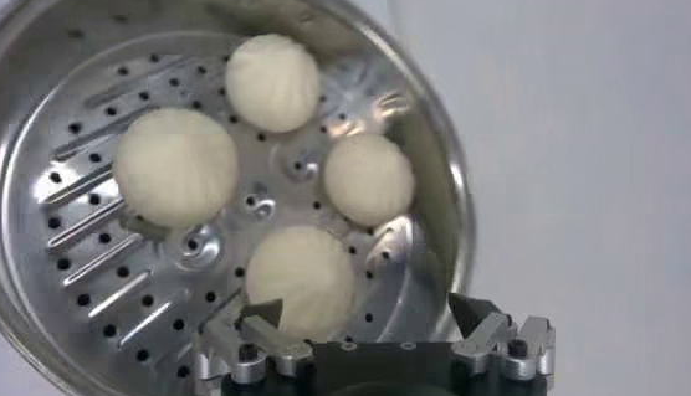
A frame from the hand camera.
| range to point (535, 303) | 42.3cm |
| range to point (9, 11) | 19.7cm |
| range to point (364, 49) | 32.6cm |
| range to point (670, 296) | 32.1cm |
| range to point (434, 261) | 31.3cm |
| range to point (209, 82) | 31.5cm |
